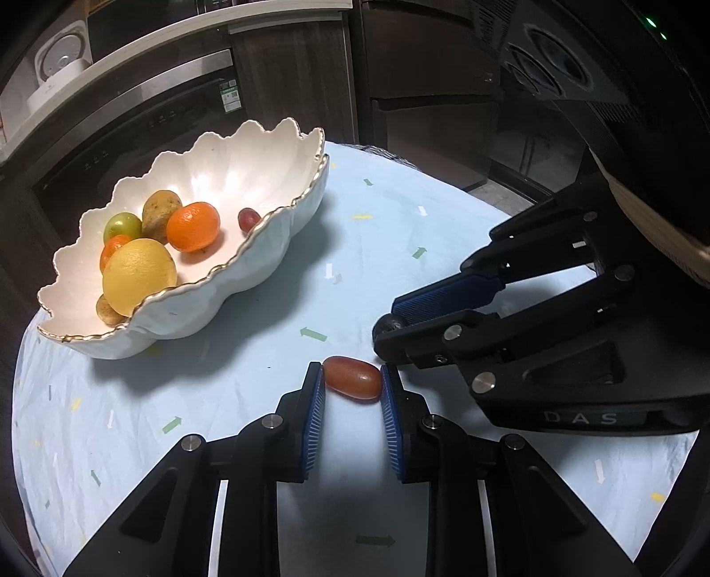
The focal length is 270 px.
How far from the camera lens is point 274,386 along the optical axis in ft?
0.445

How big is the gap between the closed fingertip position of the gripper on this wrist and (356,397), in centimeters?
1.5

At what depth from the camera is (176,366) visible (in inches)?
5.74

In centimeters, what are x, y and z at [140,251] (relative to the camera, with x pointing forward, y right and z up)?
(13.7, -13.9, 3.2)

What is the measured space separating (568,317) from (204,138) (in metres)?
0.370

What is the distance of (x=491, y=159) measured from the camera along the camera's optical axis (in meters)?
1.074

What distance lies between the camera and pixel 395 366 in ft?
0.391

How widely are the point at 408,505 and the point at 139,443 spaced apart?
0.156 m

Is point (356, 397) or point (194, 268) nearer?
point (356, 397)

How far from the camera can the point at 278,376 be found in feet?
0.458

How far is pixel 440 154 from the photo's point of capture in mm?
865

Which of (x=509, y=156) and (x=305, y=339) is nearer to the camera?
(x=305, y=339)

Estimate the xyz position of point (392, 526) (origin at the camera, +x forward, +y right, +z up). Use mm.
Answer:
(87, 18, -97)

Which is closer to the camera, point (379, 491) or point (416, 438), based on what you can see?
point (416, 438)

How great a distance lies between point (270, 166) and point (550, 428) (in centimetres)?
29.1

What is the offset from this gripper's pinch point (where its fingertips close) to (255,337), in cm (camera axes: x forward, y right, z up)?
(2.6, -5.8, 1.3)

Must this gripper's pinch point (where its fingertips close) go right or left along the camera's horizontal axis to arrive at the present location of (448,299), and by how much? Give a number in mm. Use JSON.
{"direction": "right", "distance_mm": 46}

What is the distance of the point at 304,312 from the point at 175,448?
11.3cm

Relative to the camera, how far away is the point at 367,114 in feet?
2.251

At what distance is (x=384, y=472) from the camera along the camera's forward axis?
10.4cm

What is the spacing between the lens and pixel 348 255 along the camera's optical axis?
191 mm

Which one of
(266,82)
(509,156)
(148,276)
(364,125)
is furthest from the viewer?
(509,156)

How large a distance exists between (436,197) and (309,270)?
13.2 centimetres

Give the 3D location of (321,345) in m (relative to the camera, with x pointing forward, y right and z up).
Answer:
(0.149, -0.017, -0.024)

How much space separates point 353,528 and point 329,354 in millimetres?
91

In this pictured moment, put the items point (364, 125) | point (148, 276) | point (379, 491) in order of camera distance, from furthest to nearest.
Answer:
point (364, 125) → point (148, 276) → point (379, 491)

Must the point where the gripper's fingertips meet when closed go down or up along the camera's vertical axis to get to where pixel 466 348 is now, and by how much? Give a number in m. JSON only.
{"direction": "up", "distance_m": 0.020}
